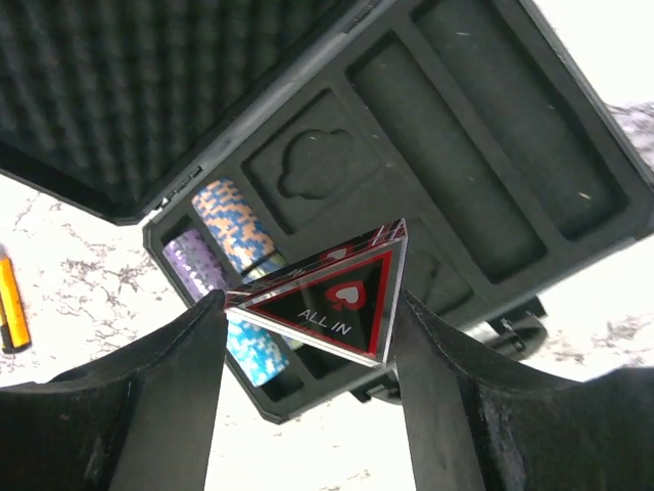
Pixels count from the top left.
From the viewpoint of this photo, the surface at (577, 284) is 29.5cm away.
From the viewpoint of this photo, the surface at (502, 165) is 24.5cm away.
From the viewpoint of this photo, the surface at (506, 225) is 27.1cm away.
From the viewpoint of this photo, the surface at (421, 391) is 10.1cm away.
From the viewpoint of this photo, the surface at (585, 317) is 29.9cm away.
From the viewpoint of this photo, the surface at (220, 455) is 44.9cm away.
